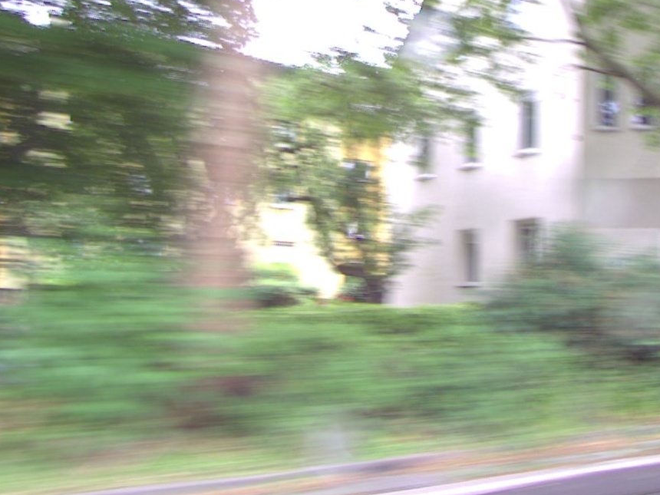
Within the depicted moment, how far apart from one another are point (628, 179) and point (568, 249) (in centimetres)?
902

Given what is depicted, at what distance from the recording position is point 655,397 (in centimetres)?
727

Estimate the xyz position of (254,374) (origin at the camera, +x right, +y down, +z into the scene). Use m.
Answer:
(-0.58, 0.94, 5.74)

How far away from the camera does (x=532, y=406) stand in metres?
6.71

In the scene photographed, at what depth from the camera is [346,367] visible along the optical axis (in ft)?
20.0

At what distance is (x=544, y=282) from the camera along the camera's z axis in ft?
27.9

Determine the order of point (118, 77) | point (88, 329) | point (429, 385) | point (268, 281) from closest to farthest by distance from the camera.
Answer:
1. point (88, 329)
2. point (429, 385)
3. point (118, 77)
4. point (268, 281)

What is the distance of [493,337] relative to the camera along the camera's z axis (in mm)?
7157

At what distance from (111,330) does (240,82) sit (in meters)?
2.23

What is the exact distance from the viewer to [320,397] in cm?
599

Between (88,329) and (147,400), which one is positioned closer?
(88,329)

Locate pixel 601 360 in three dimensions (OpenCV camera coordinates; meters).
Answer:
(2.95, 1.18, 8.10)

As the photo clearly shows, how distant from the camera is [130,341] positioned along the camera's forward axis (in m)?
5.16

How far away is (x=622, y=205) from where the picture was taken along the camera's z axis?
16.8 metres

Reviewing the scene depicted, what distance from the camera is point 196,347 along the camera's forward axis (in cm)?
547

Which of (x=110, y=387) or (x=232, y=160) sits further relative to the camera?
(x=232, y=160)

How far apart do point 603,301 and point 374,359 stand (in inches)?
111

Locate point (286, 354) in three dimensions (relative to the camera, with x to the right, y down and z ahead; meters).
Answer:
(-0.35, 0.83, 6.06)

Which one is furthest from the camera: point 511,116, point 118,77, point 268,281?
point 268,281

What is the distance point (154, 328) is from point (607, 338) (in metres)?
4.91

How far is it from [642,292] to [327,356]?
12.2 feet

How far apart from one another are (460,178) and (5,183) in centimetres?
1356

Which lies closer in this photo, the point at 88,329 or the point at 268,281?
the point at 88,329
